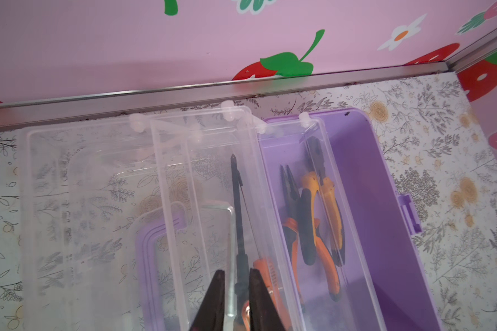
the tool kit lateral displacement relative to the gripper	left by 6cm
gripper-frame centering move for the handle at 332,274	right by 13cm; down by 14cm
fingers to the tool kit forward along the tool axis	10cm
